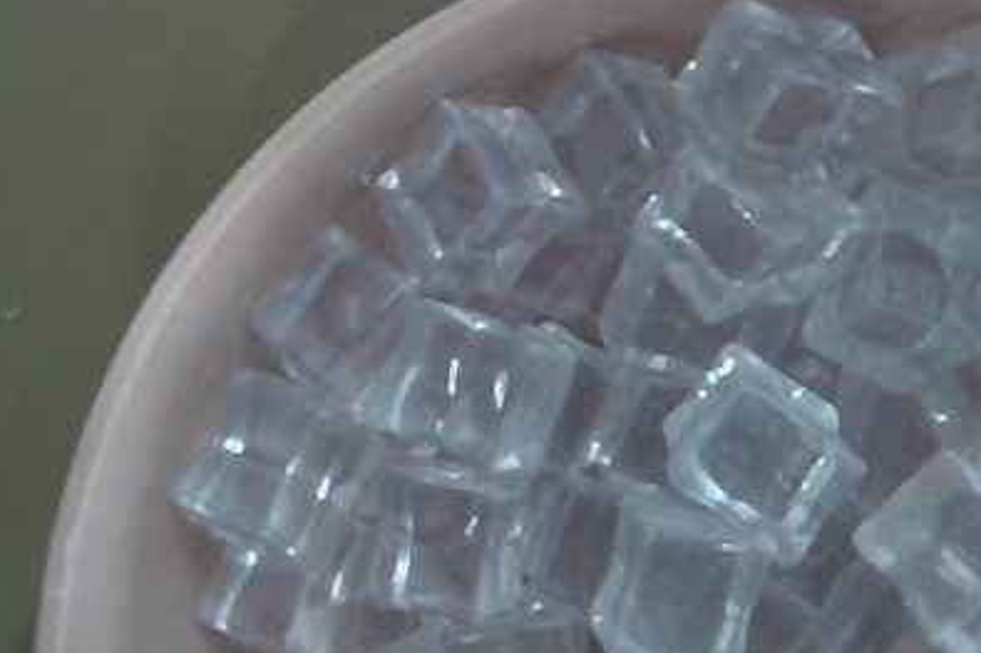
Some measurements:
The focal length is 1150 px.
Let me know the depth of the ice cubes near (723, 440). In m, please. 0.173
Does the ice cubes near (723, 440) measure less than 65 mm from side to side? Yes.
